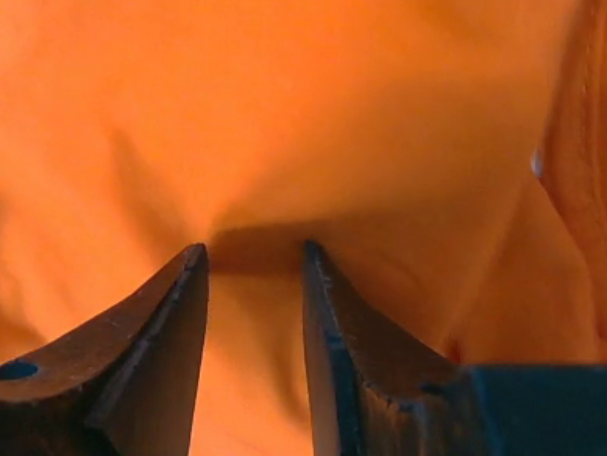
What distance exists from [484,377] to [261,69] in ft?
0.354

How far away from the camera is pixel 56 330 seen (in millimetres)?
185

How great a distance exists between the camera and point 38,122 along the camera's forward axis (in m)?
0.154

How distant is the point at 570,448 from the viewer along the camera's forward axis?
33 millimetres

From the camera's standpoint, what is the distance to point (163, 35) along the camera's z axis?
13.6 cm

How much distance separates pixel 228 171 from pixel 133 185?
0.028 metres

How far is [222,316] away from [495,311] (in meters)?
0.071

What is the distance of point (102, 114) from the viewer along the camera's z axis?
150 millimetres

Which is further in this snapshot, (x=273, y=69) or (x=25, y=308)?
(x=25, y=308)

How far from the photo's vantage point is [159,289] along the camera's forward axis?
11.3 cm

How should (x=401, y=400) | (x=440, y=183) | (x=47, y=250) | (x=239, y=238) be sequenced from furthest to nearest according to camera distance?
(x=47, y=250)
(x=239, y=238)
(x=440, y=183)
(x=401, y=400)

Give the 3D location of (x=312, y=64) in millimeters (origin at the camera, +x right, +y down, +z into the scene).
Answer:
(2, -34, 128)

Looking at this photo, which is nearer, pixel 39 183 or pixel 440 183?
pixel 440 183

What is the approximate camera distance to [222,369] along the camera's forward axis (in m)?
0.177

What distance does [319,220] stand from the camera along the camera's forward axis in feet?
0.478

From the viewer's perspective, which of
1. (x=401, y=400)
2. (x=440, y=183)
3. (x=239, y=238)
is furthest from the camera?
(x=239, y=238)

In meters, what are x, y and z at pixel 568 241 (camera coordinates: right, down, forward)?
(0.055, 0.003, 0.130)

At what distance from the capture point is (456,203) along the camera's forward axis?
5.32 inches

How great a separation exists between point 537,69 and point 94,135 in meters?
0.104

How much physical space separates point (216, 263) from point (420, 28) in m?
0.079

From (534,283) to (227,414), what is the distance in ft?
0.312

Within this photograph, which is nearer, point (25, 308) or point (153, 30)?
point (153, 30)

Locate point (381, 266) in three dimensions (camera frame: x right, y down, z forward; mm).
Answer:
(18, 9, 149)
